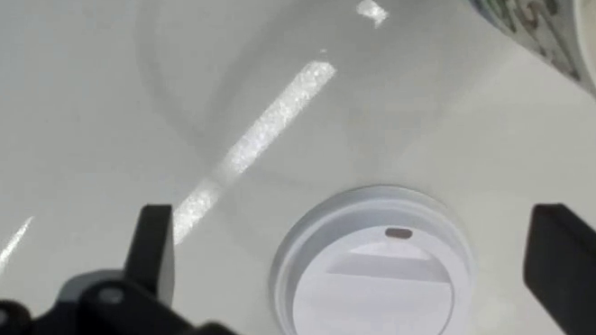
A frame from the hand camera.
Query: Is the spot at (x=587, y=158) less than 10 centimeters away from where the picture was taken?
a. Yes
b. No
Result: b. No
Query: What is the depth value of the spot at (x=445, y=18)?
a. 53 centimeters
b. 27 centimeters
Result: b. 27 centimeters
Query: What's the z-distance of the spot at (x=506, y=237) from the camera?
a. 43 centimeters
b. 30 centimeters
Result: b. 30 centimeters
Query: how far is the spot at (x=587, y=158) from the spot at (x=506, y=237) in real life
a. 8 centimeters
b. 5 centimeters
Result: b. 5 centimeters
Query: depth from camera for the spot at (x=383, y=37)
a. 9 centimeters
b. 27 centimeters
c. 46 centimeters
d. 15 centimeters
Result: b. 27 centimeters
